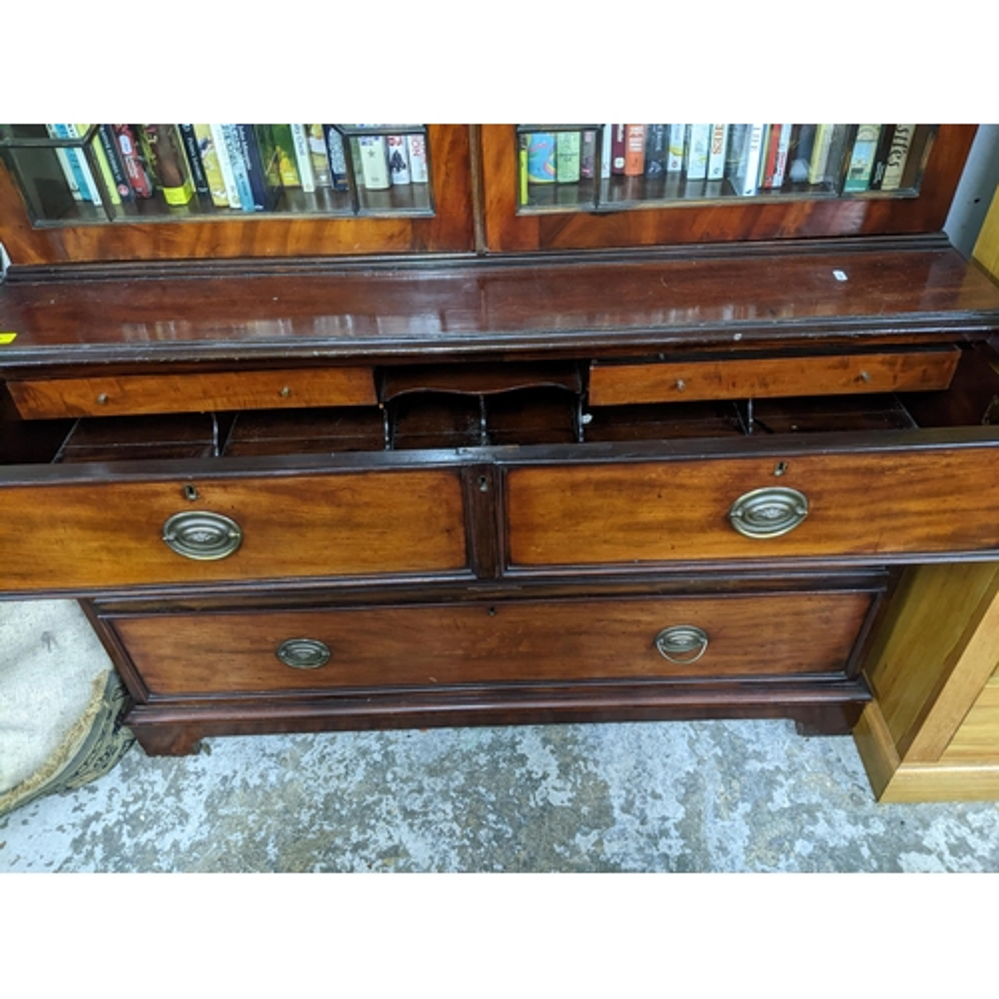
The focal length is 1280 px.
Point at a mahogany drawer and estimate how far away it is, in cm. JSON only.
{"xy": [496, 644], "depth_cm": 182.4}
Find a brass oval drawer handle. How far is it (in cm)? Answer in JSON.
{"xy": [202, 534], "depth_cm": 154.7}
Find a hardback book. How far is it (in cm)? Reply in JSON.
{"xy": [226, 164], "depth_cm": 166.3}
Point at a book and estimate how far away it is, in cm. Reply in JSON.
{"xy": [210, 164], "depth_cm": 167.0}
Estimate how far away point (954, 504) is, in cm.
152.1
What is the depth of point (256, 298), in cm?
165.4
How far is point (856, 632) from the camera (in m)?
1.818
